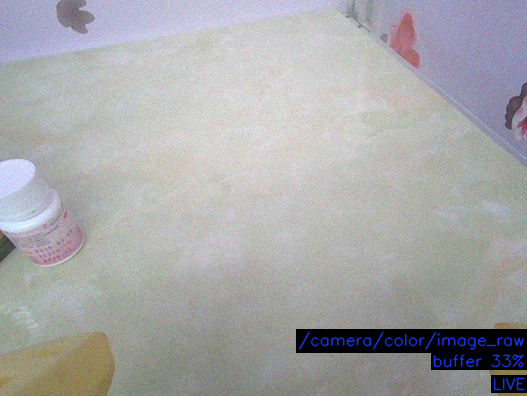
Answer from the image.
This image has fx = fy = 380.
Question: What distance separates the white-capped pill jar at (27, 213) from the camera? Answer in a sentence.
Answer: I'd say 16.6 cm.

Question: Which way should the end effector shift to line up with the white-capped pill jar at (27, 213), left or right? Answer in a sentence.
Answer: That's left.

